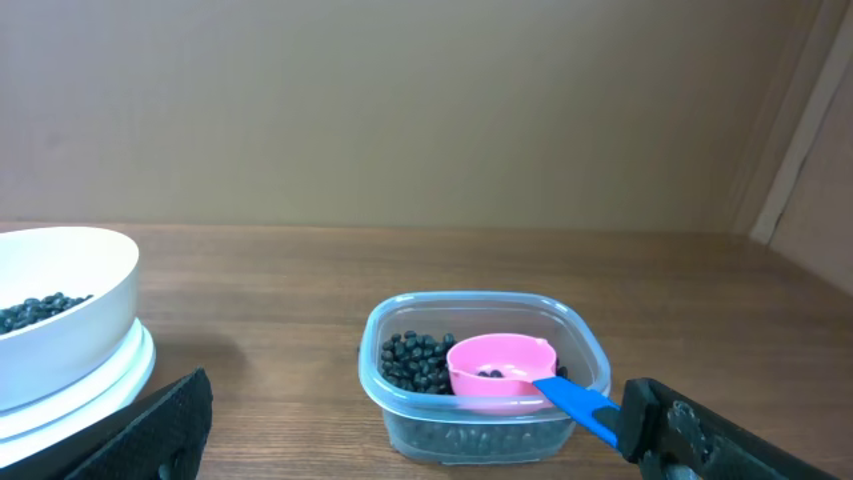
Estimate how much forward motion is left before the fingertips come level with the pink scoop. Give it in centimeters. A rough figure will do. 19 centimeters
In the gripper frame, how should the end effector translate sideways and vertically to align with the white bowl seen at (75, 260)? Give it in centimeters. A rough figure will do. left: 29 centimeters and down: 10 centimeters
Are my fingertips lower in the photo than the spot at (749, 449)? no
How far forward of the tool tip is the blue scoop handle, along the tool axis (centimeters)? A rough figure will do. 10 centimeters
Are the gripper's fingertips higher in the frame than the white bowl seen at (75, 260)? no
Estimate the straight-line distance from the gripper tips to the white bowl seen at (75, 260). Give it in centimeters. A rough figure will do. 40 centimeters
